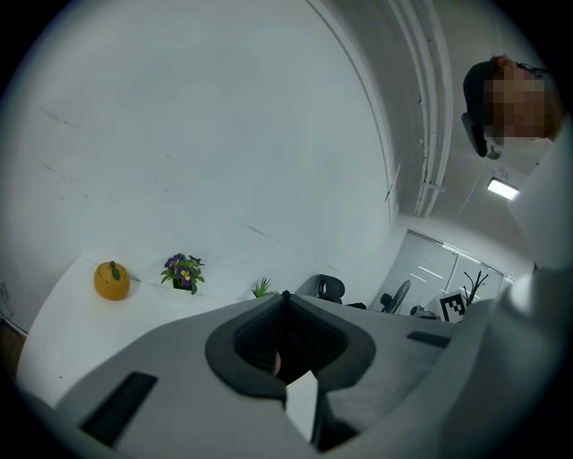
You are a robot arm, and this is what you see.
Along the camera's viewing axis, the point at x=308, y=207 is 616 millimeters out.
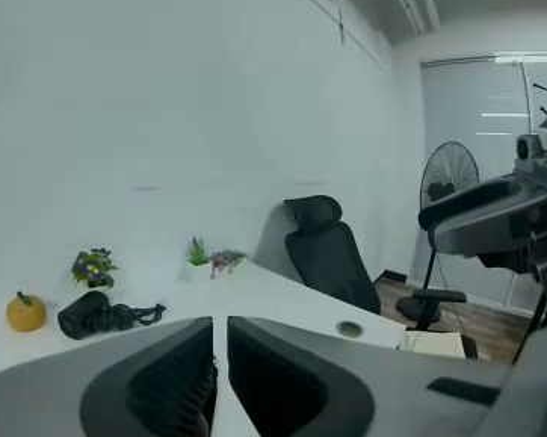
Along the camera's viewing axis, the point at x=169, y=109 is 604 millimeters out.
